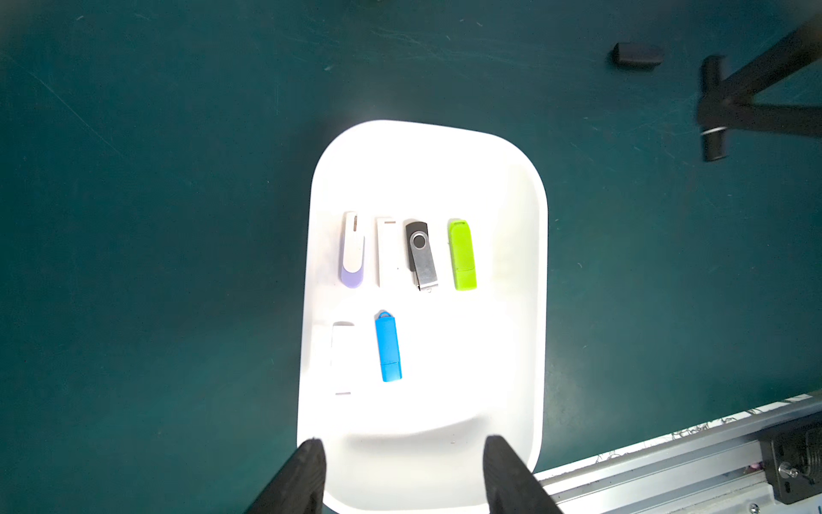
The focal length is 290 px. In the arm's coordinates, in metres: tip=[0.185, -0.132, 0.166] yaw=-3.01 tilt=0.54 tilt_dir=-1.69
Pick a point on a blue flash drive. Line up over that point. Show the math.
Blue flash drive: pixel (386, 324)
Where the gripper would land: (381, 343)
Error right in the picture ≈ 0.004 m
Error up in the picture ≈ 0.016 m
Picture right, in the arm's axes = (cos(yaw), sin(yaw)) = (cos(-3.01), sin(-3.01)) = (-0.991, -0.131)
Picture up, in the arm's axes = (-sin(yaw), cos(yaw)) = (0.131, -0.991)
Move = error right · picture right + error up · picture up = 0.004 · (-0.991, -0.131) + 0.016 · (0.131, -0.991) = (-0.002, -0.016) m
Target = tip + move = (0.185, -0.132) + (-0.002, -0.016) = (0.183, -0.148) m
Length of the move = √((-0.002)² + (-0.016)²) = 0.016 m
Lined up to begin with (within 0.02 m)? 0.016 < 0.02, so yes
